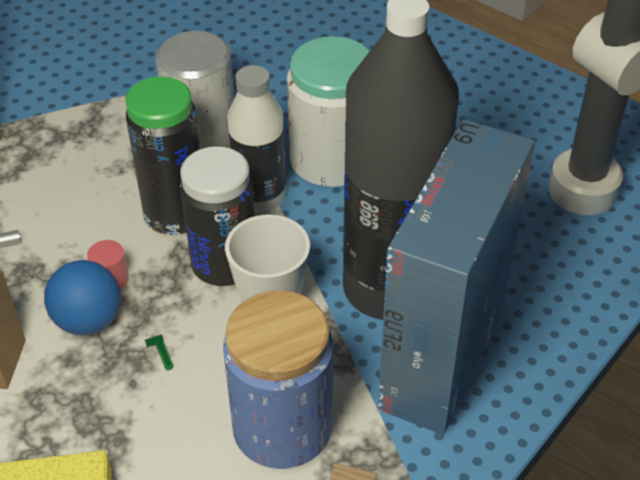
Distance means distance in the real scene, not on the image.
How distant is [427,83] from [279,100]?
1.339 ft

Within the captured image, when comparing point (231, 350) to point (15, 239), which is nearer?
point (231, 350)

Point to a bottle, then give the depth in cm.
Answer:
(259, 136), 100.0 cm

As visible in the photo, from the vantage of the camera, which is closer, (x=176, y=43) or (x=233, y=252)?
(x=233, y=252)

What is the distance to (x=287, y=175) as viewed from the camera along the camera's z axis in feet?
3.643

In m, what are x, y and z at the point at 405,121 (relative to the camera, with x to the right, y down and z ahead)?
(0.064, -0.088, 0.809)

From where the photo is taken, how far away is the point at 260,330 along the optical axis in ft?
2.636

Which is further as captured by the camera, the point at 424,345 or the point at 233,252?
the point at 233,252

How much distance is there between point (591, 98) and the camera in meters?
0.985

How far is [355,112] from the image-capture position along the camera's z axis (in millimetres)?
826

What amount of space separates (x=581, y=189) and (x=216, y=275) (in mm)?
361

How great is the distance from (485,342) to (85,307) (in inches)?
13.75

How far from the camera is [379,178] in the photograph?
2.803 ft

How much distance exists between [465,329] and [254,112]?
0.989ft

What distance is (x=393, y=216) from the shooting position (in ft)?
2.892

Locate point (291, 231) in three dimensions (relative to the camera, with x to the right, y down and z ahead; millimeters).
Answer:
(-25, -7, 953)

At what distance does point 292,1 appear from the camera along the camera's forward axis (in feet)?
4.314

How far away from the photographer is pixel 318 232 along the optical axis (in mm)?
1056
